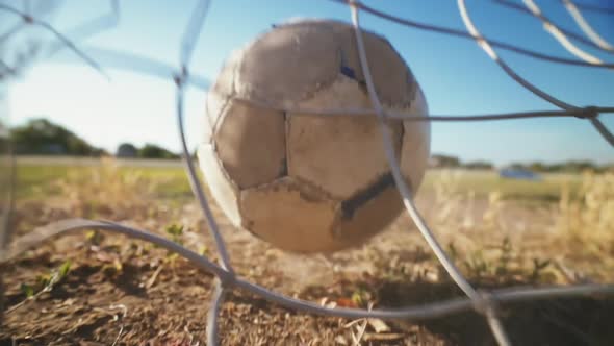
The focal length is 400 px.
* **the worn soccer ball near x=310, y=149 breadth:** 8.3 inches
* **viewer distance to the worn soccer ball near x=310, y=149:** 13.7 inches
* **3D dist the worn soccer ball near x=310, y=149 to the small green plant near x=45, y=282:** 11.4 inches
